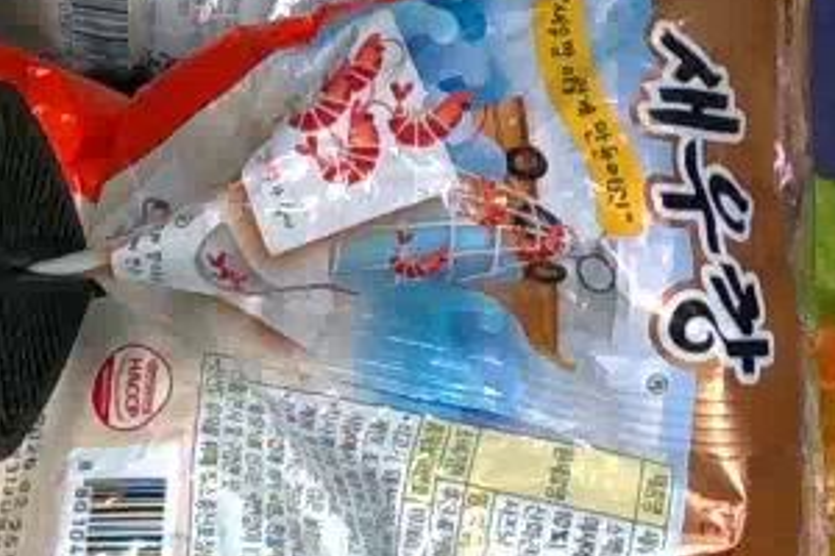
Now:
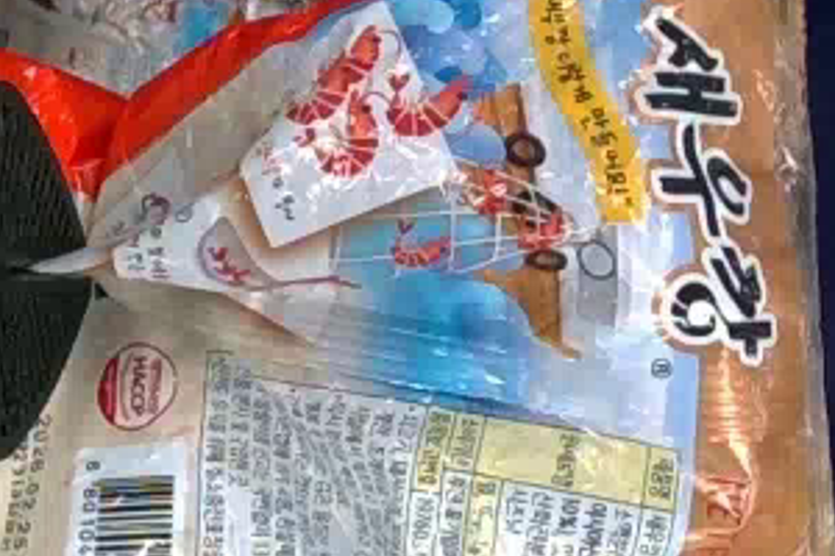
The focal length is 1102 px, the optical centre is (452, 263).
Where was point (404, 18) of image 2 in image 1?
moved
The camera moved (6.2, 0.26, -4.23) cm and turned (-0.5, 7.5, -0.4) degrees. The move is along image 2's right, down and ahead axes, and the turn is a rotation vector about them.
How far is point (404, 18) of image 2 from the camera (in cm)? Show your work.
Same point in image 1: it moved, so can't triangulate
Estimated depth ≈ 15.4 cm
